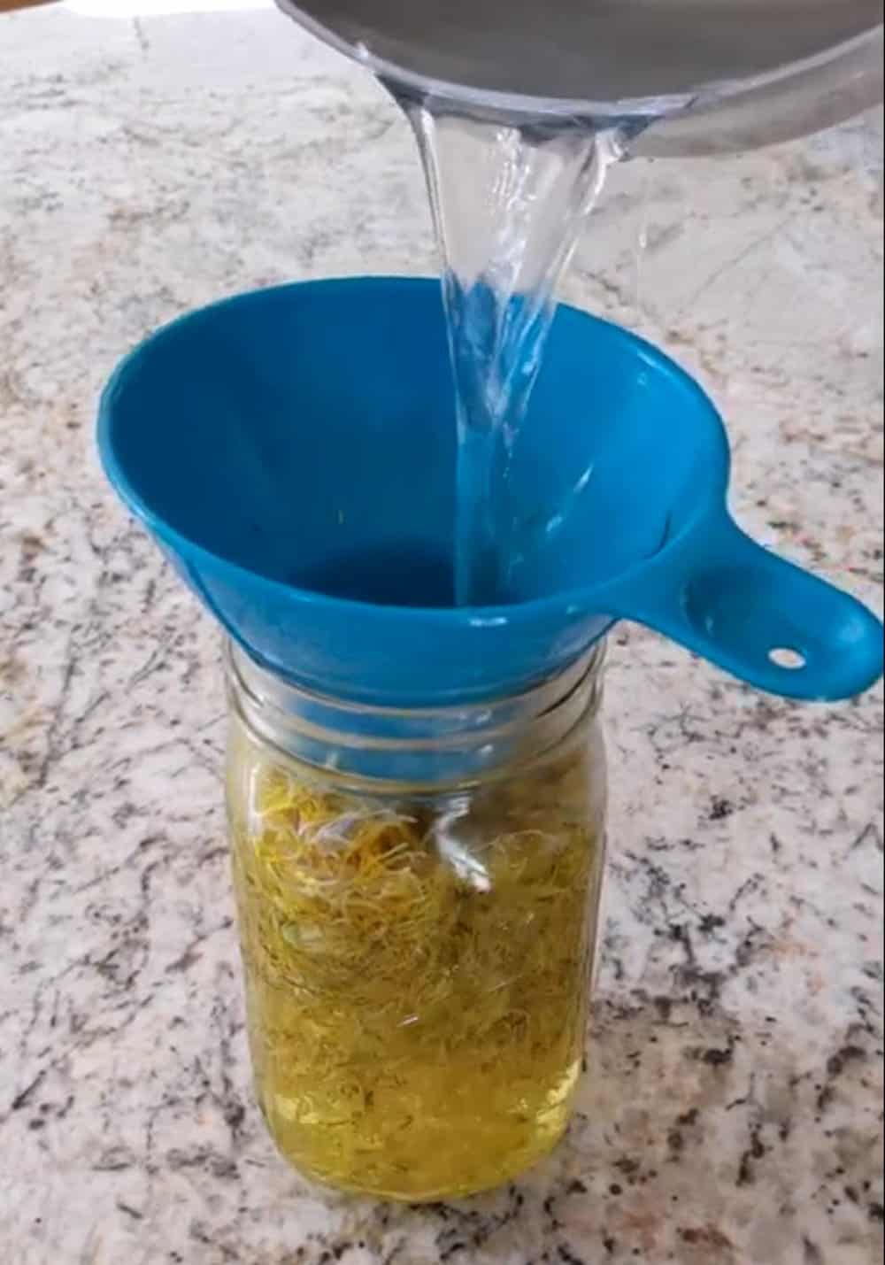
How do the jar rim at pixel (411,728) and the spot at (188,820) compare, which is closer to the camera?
Looks like the jar rim at pixel (411,728).
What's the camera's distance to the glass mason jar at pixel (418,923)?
0.678 meters, roughly.
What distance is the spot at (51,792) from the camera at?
Looks like 0.854 meters.
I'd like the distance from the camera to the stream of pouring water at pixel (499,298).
The stream of pouring water at pixel (499,298) sits about 0.689 meters away.
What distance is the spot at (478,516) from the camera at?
Roughly 0.698 meters from the viewpoint.
